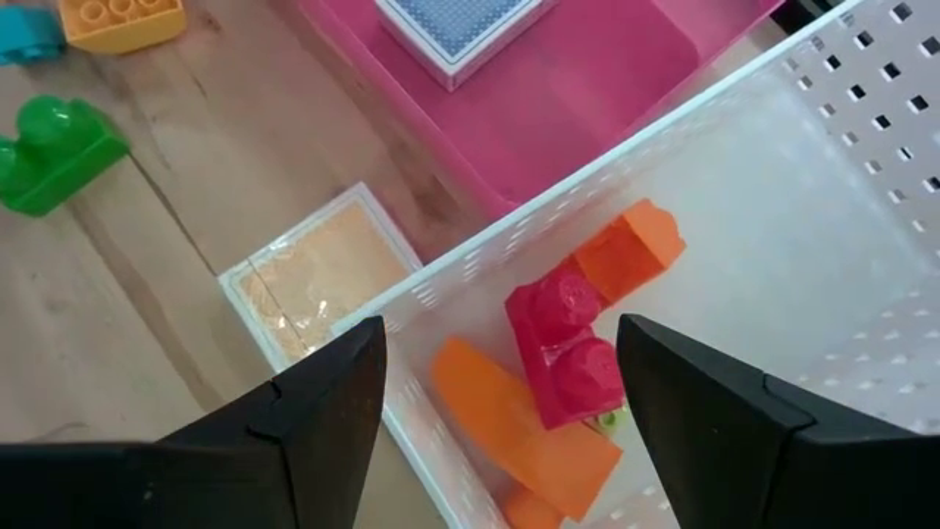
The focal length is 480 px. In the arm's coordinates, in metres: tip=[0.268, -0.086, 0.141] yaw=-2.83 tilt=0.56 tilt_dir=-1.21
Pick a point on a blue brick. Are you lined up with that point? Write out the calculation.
Blue brick: at (31, 31)
Spot straight below the gripper: (497, 353)
Gap right in the picture ≈ -0.248 m
Gap up in the picture ≈ 0.168 m
Picture right, in the arm's axes = (cos(yaw), sin(yaw)) = (cos(-2.83), sin(-2.83)) = (-0.952, -0.307)
Picture up, in the arm's axes = (-sin(yaw), cos(yaw)) = (0.307, -0.952)
Move = gap right · picture right + gap up · picture up = -0.248 · (-0.952, -0.307) + 0.168 · (0.307, -0.952) = (0.288, -0.084) m
Target = tip + move = (0.268, -0.086) + (0.288, -0.084) = (0.556, -0.170) m
Distance to move = √(0.288² + (-0.084)²) = 0.300 m
Lined up (within 0.02 m)? 0.300 ≥ 0.02, so no
